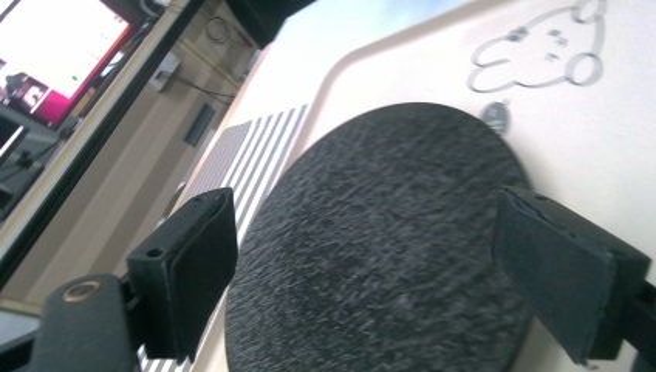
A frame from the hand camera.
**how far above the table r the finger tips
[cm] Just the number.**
8.5

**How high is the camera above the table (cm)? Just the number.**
16.2

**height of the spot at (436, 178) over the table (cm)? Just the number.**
2.2

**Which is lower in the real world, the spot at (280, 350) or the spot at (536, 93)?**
spot at (536, 93)

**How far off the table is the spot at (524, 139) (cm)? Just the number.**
0.0

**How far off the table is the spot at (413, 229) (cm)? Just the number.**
2.2

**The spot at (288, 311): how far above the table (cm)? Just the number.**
2.2

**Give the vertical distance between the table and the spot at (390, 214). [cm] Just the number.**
2.2

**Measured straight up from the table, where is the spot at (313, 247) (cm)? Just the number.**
2.3

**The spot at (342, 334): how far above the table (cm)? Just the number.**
2.2

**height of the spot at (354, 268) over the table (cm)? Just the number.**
2.2

